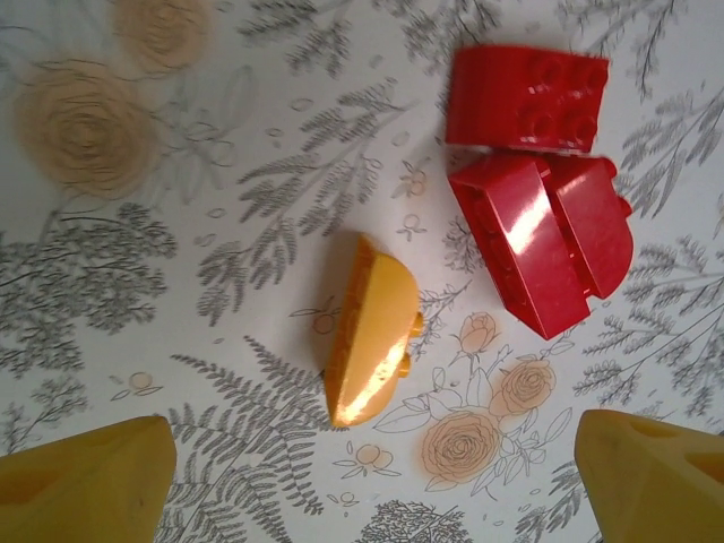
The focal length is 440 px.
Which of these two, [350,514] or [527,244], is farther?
[350,514]

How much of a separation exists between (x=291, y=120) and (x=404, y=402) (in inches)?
4.87

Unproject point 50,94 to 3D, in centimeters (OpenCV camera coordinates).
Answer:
(-9.8, -5.5, 13.6)

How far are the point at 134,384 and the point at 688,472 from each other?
172mm

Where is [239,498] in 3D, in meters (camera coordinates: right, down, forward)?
(-0.055, 0.099, 0.191)

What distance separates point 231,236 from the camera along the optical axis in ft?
0.520

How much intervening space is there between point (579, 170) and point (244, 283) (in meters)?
0.123

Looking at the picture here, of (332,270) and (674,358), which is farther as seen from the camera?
(674,358)

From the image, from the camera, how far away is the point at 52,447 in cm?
7.6

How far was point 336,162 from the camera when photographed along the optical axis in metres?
0.157

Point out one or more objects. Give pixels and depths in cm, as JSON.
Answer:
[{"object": "orange-yellow lego", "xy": [368, 334], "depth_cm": 14.4}]

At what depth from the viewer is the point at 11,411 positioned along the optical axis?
0.162 meters

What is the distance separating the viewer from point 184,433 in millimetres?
178

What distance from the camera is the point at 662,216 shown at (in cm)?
18.8

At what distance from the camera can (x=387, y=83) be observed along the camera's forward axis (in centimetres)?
15.3

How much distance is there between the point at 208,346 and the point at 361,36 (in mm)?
125

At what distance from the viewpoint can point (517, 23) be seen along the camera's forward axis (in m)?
0.155
